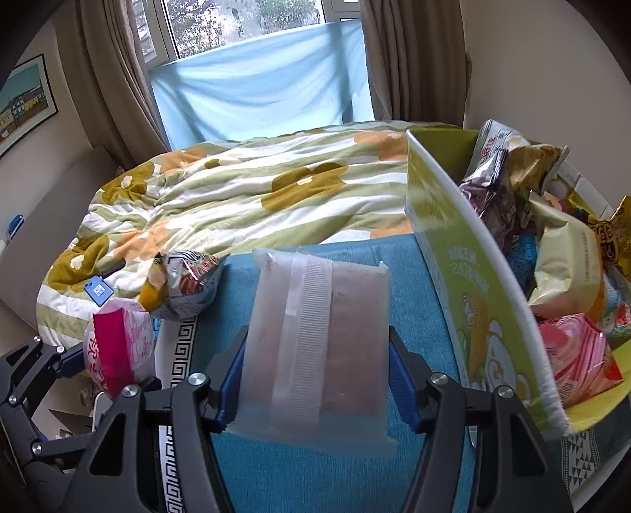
From the viewpoint of this photo, the flowered quilt @ [245, 197] is 0.739 m away.
From the viewpoint of this photo, the frosted white snack packet @ [316, 347] is 0.091 m away.
From the viewpoint of this photo, the green box @ [465, 284] is 0.156 m away.
From the viewpoint of this photo, pixel [126, 273] is 0.609 m away.
From the viewpoint of this photo, pixel [295, 469] is 0.160 m away.
From the viewpoint of this photo, pixel [363, 397] is 0.085 m away.
